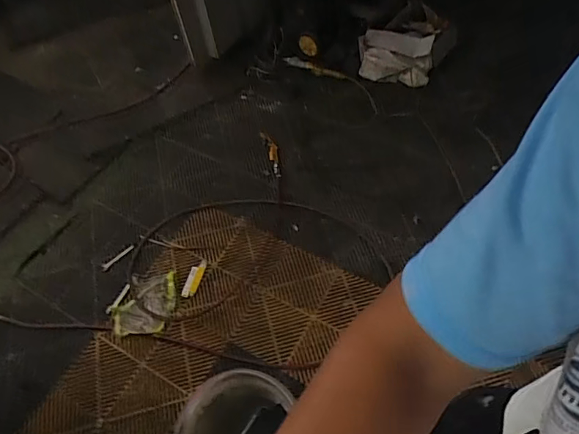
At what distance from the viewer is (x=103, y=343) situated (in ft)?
4.917

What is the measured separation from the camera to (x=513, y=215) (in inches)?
9.63

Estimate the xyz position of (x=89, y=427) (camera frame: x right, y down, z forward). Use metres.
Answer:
(-0.587, 0.617, 1.373)

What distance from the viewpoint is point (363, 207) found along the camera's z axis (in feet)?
6.127

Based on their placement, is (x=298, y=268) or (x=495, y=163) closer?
(x=298, y=268)

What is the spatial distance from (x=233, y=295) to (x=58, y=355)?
587mm

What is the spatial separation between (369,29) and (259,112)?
60.8 cm

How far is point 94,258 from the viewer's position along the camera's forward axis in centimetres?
166.3

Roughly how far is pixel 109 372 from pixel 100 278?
318 millimetres

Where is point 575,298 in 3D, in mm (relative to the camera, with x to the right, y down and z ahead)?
(142, 41, 232)

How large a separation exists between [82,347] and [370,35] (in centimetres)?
164.3

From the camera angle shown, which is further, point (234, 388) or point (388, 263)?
point (388, 263)

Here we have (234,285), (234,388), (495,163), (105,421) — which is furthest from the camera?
(495,163)

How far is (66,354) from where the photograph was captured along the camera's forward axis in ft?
4.935

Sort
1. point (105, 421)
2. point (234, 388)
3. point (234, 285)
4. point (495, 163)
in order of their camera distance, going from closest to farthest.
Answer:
1. point (234, 388)
2. point (105, 421)
3. point (234, 285)
4. point (495, 163)

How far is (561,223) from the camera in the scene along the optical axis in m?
0.224

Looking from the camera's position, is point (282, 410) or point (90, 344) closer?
point (282, 410)

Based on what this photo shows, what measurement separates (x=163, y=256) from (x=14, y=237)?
0.588m

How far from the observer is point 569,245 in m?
0.223

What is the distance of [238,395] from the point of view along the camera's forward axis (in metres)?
1.218

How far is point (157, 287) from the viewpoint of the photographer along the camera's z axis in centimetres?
157.5

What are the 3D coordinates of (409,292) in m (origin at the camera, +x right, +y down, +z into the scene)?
(0.076, 0.048, 0.298)

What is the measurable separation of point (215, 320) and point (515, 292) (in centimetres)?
135.5
